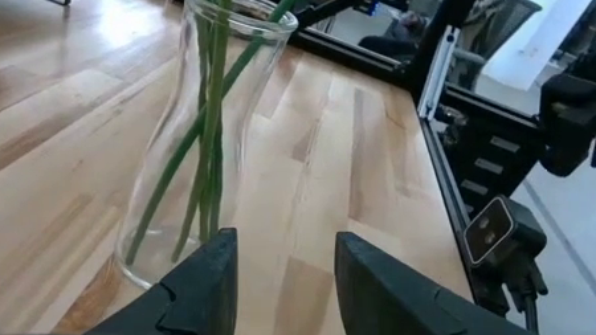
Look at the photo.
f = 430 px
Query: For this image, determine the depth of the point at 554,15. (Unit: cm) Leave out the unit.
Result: 394.9
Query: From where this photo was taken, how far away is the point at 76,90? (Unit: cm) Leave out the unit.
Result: 34.8
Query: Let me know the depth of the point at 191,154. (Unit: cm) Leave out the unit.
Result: 18.7
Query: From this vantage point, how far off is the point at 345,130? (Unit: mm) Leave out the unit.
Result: 487
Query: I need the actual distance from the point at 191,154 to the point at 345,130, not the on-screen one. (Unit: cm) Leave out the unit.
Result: 31.8
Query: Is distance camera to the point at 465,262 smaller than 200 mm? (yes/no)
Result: No
